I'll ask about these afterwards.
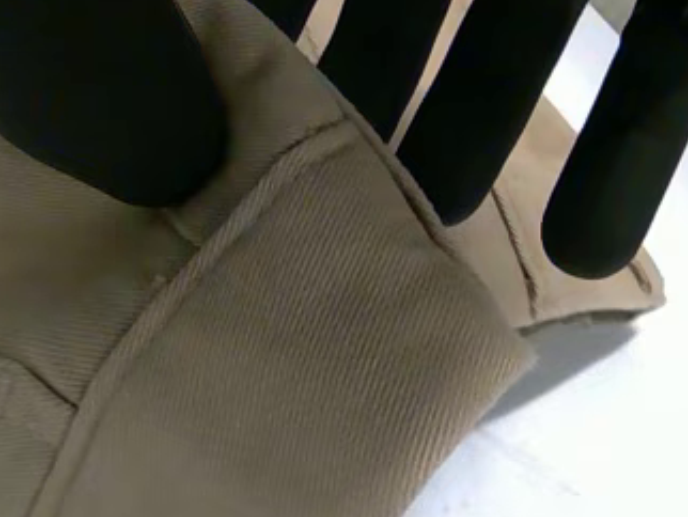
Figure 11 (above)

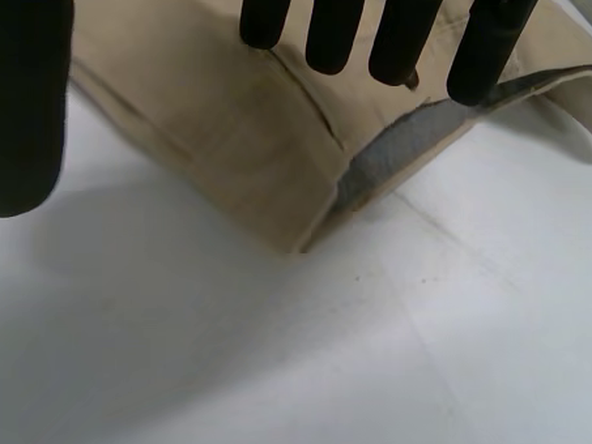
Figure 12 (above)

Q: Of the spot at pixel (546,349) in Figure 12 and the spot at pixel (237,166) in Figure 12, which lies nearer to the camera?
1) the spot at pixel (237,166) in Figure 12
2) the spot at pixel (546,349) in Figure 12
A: 1
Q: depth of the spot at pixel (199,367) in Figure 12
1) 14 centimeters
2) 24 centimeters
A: 1
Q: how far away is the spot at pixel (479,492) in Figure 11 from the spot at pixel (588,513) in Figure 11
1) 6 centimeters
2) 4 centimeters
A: 2
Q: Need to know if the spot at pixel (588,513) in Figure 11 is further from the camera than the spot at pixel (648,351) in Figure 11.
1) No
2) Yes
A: 1
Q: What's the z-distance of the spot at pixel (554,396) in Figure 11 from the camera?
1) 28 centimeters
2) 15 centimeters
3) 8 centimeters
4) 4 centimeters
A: 1
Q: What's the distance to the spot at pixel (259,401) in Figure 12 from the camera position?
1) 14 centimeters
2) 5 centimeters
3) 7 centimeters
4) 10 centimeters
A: 1
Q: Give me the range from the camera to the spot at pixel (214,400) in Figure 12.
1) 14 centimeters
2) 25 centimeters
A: 1
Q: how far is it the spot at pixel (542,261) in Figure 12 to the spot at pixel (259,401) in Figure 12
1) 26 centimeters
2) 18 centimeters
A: 2
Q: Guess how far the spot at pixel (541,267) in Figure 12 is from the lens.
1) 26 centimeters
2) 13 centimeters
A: 1
